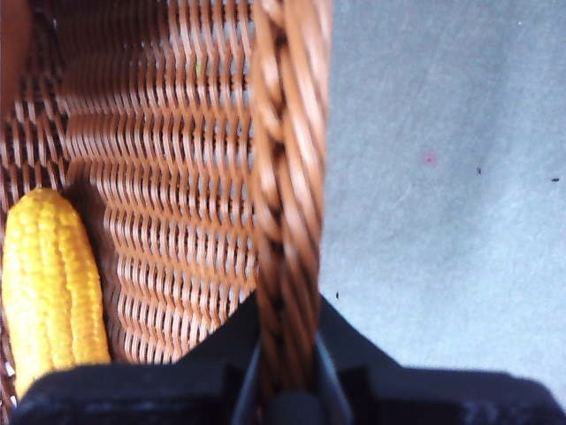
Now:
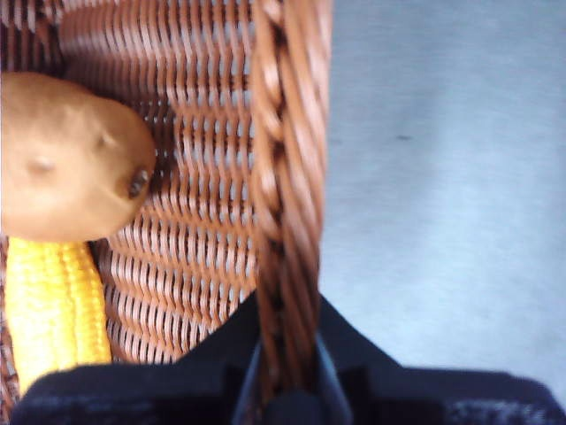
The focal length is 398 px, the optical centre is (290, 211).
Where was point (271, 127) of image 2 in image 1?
moved
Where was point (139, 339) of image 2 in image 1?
moved
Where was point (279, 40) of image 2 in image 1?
moved
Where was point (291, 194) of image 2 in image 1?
moved
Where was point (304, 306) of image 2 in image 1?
on the gripper
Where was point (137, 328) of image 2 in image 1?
moved
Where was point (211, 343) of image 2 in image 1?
on the gripper
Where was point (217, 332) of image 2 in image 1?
on the gripper
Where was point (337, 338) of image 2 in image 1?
on the gripper
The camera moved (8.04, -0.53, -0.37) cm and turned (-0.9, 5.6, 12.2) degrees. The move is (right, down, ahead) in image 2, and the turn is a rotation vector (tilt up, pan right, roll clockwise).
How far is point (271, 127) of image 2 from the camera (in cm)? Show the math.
Same point in image 1: it moved, so can't triangulate
Depth by eye ~ 8.4 cm
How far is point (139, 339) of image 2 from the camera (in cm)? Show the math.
Same point in image 1: it moved, so can't triangulate
Depth by eye ~ 19.8 cm
